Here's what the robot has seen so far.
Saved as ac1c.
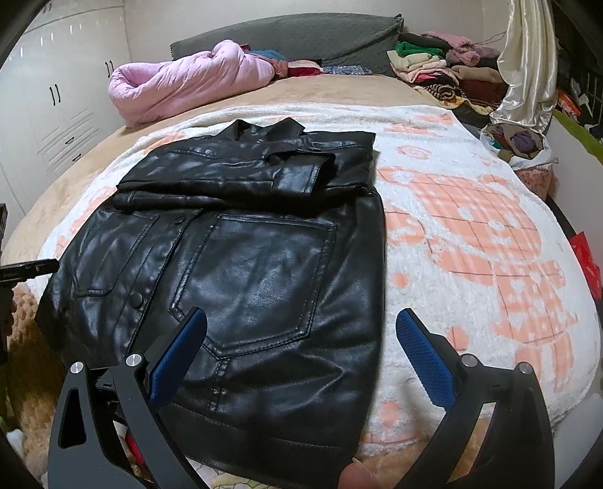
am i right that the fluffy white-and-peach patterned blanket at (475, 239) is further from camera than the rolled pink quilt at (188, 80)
No.
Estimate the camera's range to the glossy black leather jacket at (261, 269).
It's about 20.8cm away.
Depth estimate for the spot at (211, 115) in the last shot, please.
It's roughly 64.3cm from the lens.
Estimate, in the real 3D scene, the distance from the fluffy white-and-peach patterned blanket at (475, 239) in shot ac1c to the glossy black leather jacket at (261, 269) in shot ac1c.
24.1cm
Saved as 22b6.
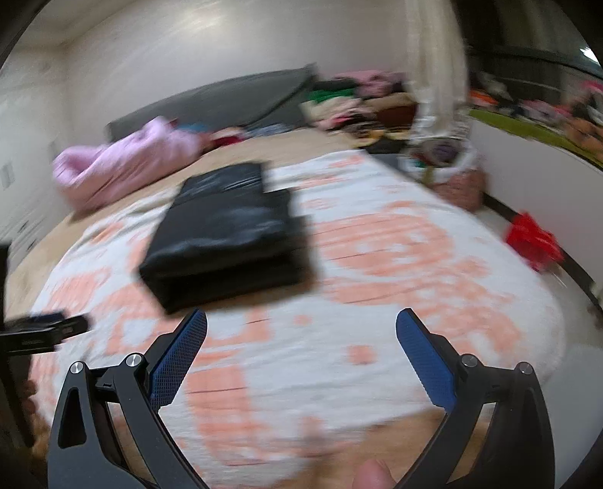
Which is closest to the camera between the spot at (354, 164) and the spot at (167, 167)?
That's the spot at (354, 164).
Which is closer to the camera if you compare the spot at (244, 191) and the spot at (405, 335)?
Closer: the spot at (405, 335)
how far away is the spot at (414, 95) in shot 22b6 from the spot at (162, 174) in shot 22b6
That's roughly 187.2cm.
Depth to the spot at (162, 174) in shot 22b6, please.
Close to 106.9cm.
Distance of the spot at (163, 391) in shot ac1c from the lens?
About 6.0cm.
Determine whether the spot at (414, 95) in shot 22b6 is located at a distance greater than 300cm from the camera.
No.
